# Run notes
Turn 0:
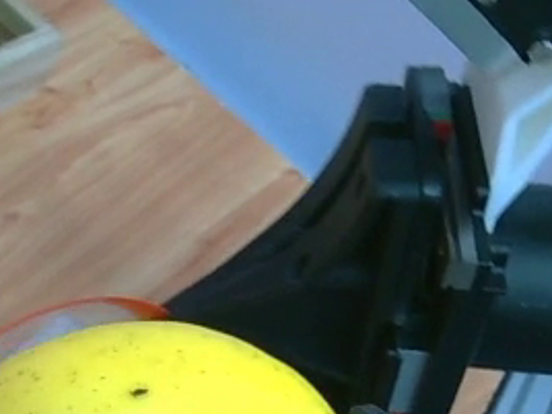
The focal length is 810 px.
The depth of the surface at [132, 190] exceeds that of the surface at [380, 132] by 40.9 cm.
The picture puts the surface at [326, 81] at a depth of 77.5 cm.
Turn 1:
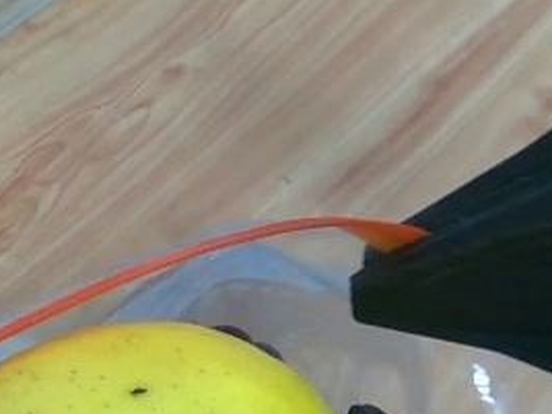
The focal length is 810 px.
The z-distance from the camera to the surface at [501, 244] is 13.5 cm.
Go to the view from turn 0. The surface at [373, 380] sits 24.0 cm from the camera.
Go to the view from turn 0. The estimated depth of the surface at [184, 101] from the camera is 73.7 cm.
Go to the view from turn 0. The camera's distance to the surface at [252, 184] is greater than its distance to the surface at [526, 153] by 50.7 cm.
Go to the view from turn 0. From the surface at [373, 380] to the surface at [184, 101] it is 53.0 cm.
